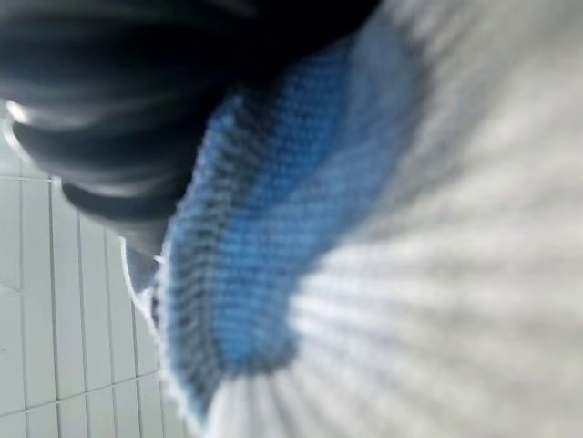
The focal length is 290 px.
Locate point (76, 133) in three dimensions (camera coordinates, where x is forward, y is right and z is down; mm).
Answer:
(65, -45, -22)

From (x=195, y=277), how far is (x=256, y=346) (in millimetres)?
22

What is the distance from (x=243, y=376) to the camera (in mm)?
66

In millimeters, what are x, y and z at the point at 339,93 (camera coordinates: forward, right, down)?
(72, 15, -35)

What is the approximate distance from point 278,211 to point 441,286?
3.9 cm

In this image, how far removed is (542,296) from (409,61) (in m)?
0.053

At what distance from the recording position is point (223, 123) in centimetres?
6.7

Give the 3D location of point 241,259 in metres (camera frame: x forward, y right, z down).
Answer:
(0.072, -0.009, 0.007)

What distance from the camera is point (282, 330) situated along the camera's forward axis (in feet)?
0.229

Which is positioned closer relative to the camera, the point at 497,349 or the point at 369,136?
the point at 497,349

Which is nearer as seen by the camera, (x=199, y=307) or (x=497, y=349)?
(x=497, y=349)

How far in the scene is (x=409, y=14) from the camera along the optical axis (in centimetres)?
6.3

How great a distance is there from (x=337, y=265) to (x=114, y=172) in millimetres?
57

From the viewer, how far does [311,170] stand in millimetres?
73

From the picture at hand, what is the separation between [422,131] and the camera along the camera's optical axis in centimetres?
6.3

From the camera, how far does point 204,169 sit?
6.8cm

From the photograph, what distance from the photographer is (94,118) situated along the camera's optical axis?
6.1 cm

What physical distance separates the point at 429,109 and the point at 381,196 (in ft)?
0.067

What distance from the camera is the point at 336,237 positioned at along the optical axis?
0.231 feet

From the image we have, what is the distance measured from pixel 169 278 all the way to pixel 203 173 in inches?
1.04

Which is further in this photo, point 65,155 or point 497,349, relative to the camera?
point 65,155
